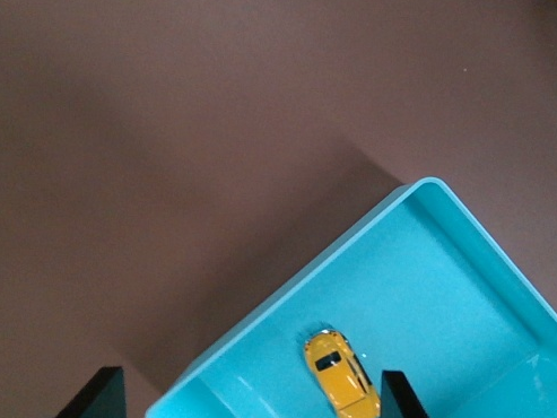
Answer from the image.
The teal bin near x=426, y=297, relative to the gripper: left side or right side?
Right

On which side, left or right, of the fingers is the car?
Right

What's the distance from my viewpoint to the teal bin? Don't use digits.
Forty-four centimetres

